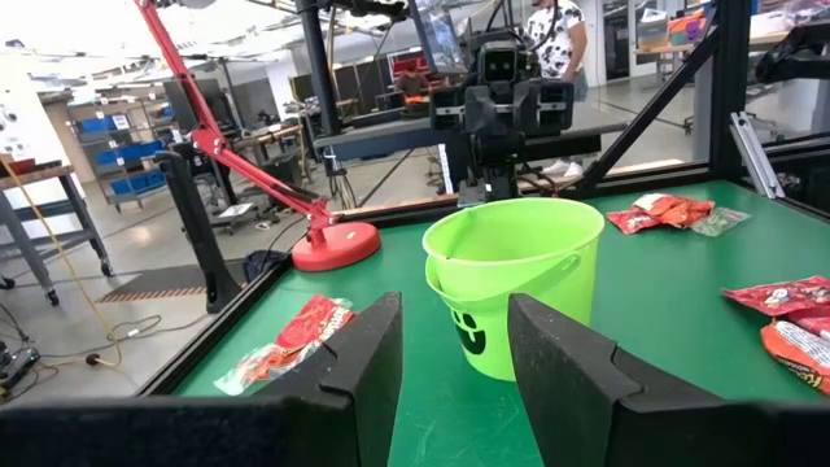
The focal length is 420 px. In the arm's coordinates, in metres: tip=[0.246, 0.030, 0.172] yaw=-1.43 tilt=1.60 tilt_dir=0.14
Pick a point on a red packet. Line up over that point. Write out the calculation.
Red packet: at (780, 299)
Where the gripper would land: below the image
Offset right in the image ~ 0.259 m
Offset up in the image ~ 0.213 m
Image right, in the arm's axes = (cos(yaw), sin(yaw)) = (cos(-1.43), sin(-1.43)) = (0.140, -0.990)
Image up, in the arm's axes = (-sin(yaw), cos(yaw)) = (0.990, 0.140)
Move = offset right * image right + offset up * image up = 0.259 * (0.140, -0.990) + 0.213 * (0.990, 0.140) = (0.247, -0.227) m
New position = tip + move = (0.246, 0.030) + (0.247, -0.227) = (0.493, -0.197) m
Length of the move = sqrt(0.247**2 + (-0.227)**2) = 0.335 m
Already lined up (within 0.02 m)? 0.335 >= 0.02, so no
